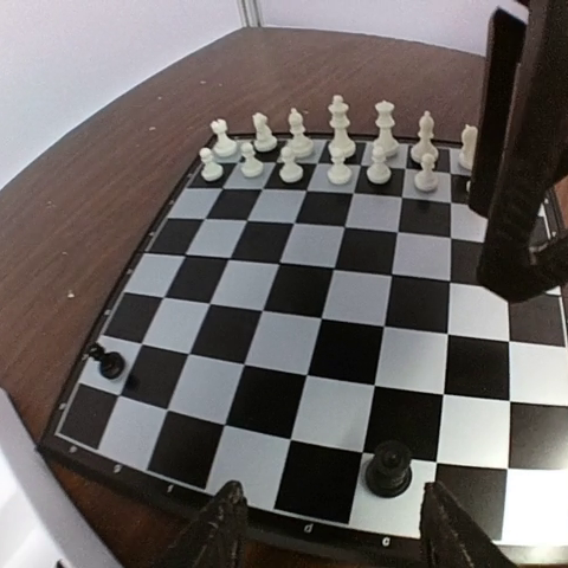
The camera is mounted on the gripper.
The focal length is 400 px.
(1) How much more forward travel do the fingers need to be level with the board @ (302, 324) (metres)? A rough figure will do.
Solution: Looks like 0.11 metres.
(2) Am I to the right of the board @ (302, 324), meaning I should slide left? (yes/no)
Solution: yes
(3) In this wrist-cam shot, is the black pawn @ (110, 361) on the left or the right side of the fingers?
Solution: For the black pawn @ (110, 361), it's left.
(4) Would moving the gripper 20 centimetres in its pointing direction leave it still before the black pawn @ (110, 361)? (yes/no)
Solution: no
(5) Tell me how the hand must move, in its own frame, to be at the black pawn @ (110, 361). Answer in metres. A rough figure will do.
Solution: It's 0.12 metres to the left, 0.02 metres down and 0.09 metres forward.
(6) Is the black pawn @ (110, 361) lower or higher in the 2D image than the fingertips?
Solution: In the 2D image, the black pawn @ (110, 361) appears higher than the fingertips.
